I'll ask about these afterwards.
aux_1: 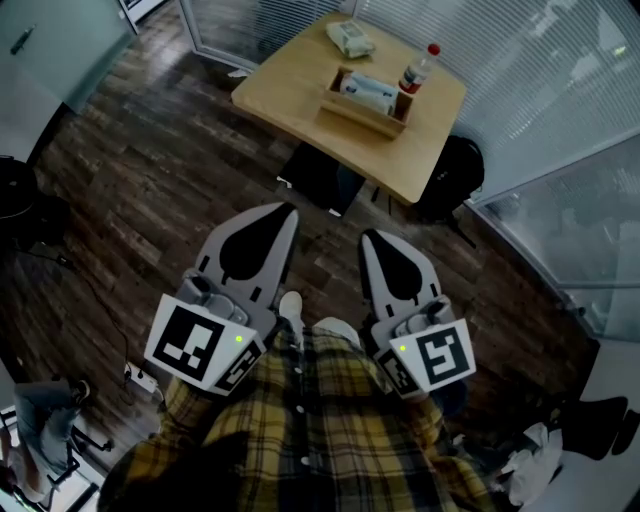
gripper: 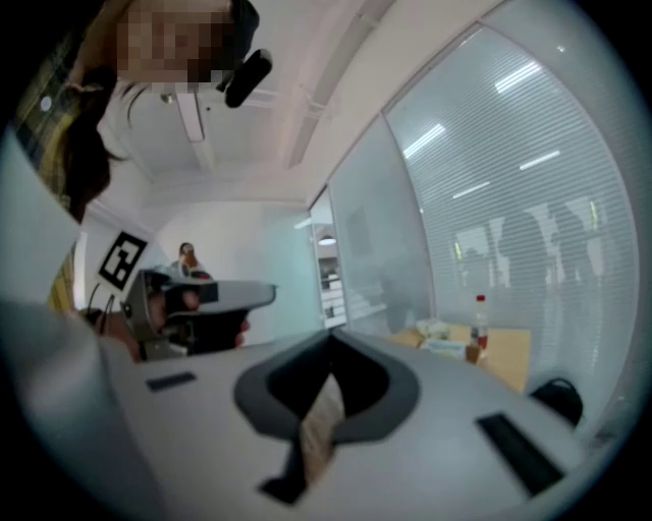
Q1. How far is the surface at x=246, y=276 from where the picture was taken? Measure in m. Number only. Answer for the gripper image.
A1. 2.15

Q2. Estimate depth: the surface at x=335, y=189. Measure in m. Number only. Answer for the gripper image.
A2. 1.79

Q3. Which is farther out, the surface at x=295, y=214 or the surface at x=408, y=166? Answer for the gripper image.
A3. surface at x=295, y=214

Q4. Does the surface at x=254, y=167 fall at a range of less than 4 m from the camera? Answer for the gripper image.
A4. yes

